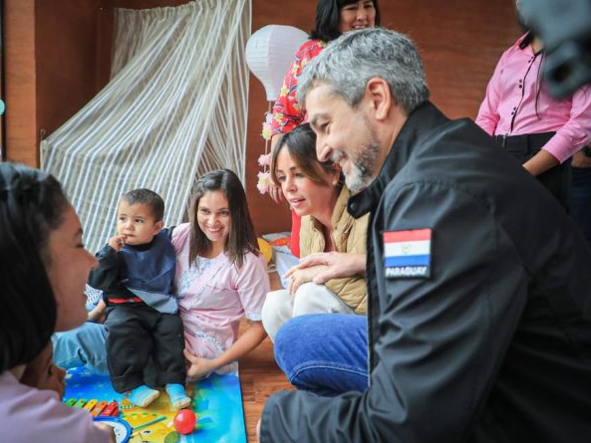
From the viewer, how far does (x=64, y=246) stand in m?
0.90

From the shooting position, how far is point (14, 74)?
381 centimetres

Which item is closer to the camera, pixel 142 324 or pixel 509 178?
pixel 509 178

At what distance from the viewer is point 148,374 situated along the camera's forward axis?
2.02m

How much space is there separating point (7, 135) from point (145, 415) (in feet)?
9.05

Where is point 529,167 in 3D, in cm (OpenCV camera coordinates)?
(80, -18, 190)

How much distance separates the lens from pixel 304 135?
5.82 ft

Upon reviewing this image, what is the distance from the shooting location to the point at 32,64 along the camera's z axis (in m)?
3.81

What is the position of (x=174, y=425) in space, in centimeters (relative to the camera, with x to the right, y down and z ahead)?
(-38, 65, 177)

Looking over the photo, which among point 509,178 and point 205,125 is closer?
point 509,178

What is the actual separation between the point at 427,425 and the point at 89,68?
459 centimetres

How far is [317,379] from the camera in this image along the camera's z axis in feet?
4.28

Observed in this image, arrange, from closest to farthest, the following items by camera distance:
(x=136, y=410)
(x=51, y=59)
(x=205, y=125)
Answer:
1. (x=136, y=410)
2. (x=205, y=125)
3. (x=51, y=59)

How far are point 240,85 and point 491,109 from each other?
73.5 inches

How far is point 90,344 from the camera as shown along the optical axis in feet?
6.96

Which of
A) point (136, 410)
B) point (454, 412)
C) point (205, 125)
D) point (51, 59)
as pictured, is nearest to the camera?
point (454, 412)

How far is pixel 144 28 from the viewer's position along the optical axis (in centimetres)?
423

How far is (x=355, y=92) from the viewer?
107 cm

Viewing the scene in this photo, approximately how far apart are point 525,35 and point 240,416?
1.68m

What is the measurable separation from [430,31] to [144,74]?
2.56 m

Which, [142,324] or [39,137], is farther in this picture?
[39,137]

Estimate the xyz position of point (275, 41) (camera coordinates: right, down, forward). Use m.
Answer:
(-0.13, -1.18, 3.67)

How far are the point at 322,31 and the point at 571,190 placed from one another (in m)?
1.18
